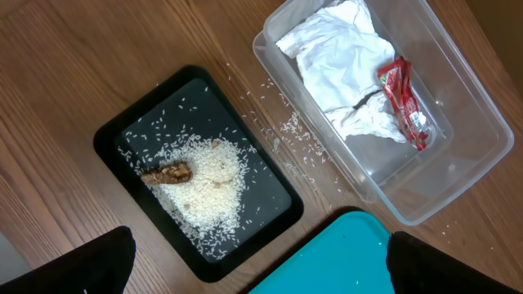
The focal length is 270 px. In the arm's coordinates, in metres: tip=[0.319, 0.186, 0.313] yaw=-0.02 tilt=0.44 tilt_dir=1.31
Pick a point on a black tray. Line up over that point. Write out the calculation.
Black tray: at (207, 115)
Spot straight below the gripper: (240, 163)
Offset right in the image ≈ -0.049 m
Offset up in the image ≈ 0.073 m
Image right, in the arm's axes = (cos(yaw), sin(yaw)) = (cos(-0.02), sin(-0.02)) = (1.000, -0.020)
Image up, in the arm's axes = (-sin(yaw), cos(yaw)) = (0.020, 1.000)
Move = offset right × image right + offset up × image up = -0.049 × (1.000, -0.020) + 0.073 × (0.020, 1.000) = (-0.048, 0.074) m
New position = tip + move = (0.319, 0.186) + (-0.048, 0.074) = (0.271, 0.260) m
Length of the move = √((-0.048)² + 0.074²) = 0.088 m
Lined up before the move (within 0.02 m)? 0.088 ≥ 0.02, so no
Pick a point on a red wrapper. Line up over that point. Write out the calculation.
Red wrapper: at (395, 73)
Spot straight below the gripper: (240, 163)
Offset right in the image ≈ 0.220 m
Offset up in the image ≈ 0.135 m
Image right, in the arm's axes = (cos(yaw), sin(yaw)) = (cos(-0.02), sin(-0.02)) = (1.000, -0.020)
Image up, in the arm's axes = (-sin(yaw), cos(yaw)) = (0.020, 1.000)
Move = offset right × image right + offset up × image up = 0.220 × (1.000, -0.020) + 0.135 × (0.020, 1.000) = (0.223, 0.131) m
New position = tip + move = (0.319, 0.186) + (0.223, 0.131) = (0.542, 0.317) m
Length of the move = √(0.223² + 0.131²) = 0.259 m
Lined up before the move (within 0.02 m)? 0.259 ≥ 0.02, so no
